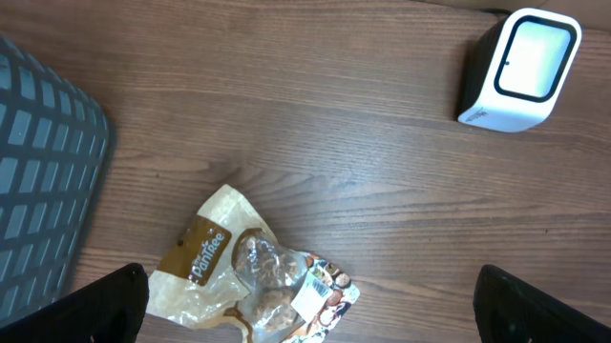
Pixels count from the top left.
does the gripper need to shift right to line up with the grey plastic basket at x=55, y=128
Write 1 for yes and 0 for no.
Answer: 0
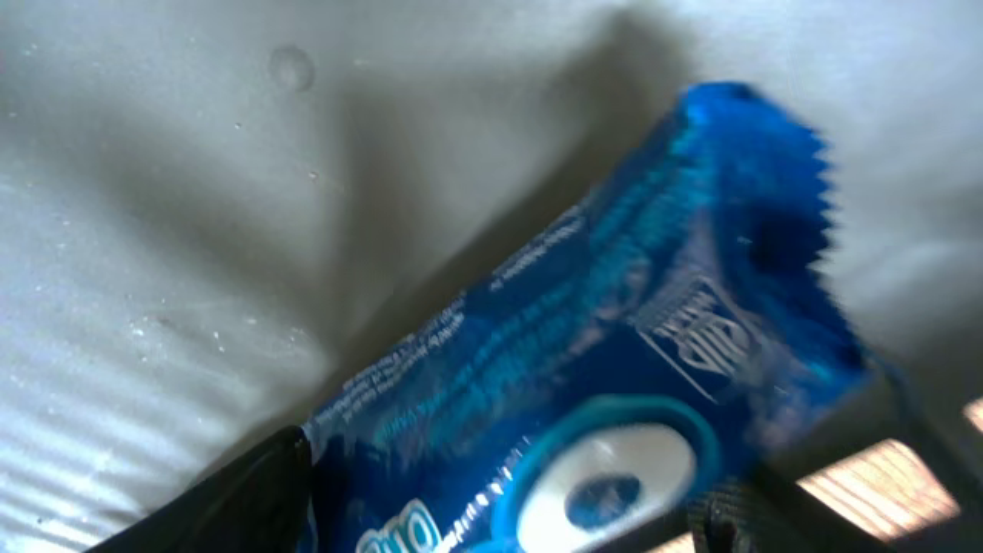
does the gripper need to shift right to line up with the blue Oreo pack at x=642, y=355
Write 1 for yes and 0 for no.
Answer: 1
